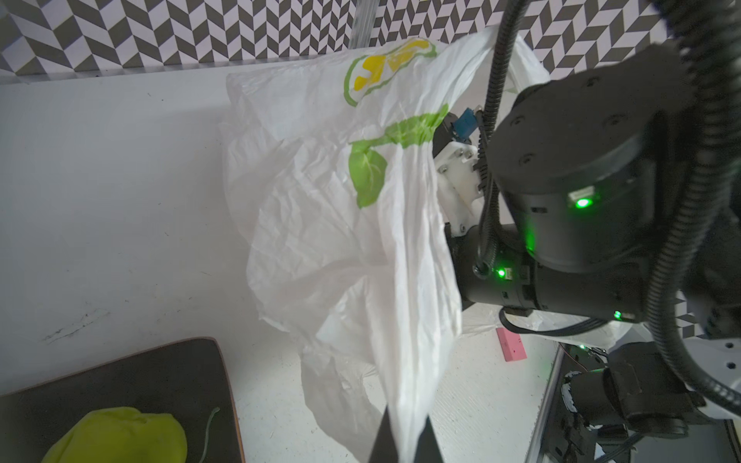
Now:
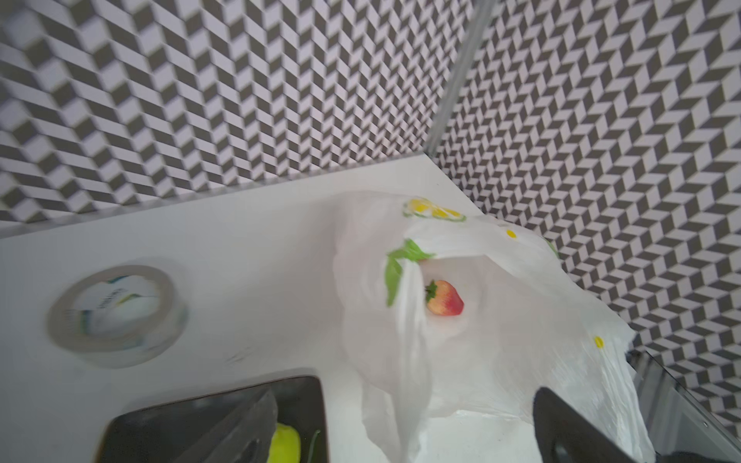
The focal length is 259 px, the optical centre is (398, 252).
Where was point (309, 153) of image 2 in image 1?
[171, 31]
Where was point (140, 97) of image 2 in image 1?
out of view
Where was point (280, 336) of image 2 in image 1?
[147, 292]
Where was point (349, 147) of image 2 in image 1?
[238, 31]
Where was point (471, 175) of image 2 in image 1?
hidden
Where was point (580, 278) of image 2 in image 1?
hidden
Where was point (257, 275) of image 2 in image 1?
[95, 210]
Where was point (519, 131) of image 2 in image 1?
[462, 17]
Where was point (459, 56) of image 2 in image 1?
out of view
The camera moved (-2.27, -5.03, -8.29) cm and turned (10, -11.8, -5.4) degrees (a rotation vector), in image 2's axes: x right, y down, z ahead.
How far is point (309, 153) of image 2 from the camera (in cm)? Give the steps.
In image 1: (171, 31)
Lens distortion: small, but non-square pixels can throw off triangulation
Depth by eye ≈ 57.0 cm
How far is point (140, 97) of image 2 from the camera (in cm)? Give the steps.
In image 1: out of view, so can't triangulate
Depth by eye ≈ 34.7 cm
